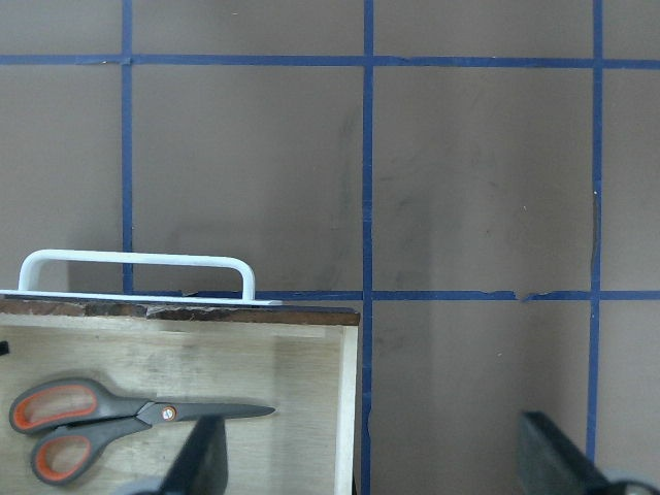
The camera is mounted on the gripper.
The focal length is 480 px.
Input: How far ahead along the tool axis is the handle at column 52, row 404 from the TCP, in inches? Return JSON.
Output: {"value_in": 7.8}
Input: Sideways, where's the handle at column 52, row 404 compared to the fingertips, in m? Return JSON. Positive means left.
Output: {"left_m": 0.228}
